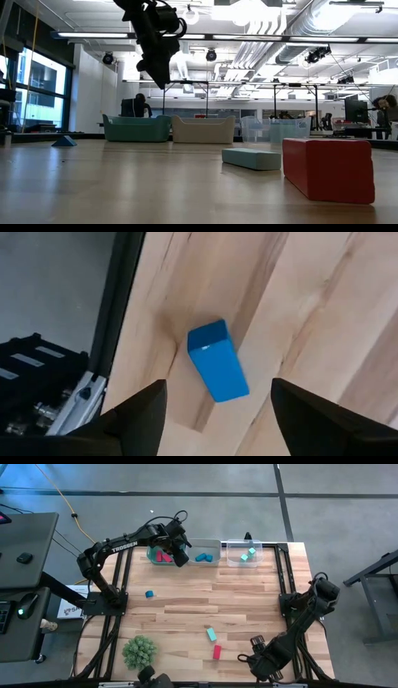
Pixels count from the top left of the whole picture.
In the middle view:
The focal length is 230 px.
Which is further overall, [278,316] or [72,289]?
[72,289]

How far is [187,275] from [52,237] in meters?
0.714

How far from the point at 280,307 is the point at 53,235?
2.505 feet

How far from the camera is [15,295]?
75.9cm

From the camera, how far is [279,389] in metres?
0.094

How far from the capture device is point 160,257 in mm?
169

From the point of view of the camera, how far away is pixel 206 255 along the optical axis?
164 millimetres

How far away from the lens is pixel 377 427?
0.060m

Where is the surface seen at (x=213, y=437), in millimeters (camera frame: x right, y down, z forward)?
(13, 83, 202)

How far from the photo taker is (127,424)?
0.211 feet

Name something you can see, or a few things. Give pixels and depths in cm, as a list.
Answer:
- blue block (216, 360): 16.4 cm

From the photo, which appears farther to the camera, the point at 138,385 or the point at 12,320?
the point at 12,320

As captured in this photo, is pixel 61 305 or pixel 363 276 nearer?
pixel 363 276

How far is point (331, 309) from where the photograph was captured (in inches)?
6.33

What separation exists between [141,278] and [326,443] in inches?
6.19

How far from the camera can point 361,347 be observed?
0.541 feet

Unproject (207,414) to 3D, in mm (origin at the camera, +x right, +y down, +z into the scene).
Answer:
(8, 61, 196)

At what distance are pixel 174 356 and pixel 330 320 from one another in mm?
120
